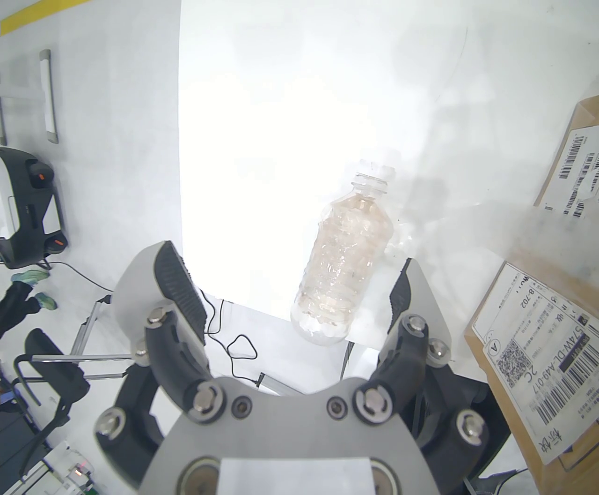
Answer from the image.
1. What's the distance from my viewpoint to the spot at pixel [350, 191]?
~23.0 cm
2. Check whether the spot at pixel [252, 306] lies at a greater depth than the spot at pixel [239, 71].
Yes
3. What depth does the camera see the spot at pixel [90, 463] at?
~292.1 cm
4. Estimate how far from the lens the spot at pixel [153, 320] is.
~8.2 cm
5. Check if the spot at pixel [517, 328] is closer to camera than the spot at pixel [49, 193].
Yes
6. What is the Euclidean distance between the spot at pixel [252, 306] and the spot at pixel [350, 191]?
~20.5 cm
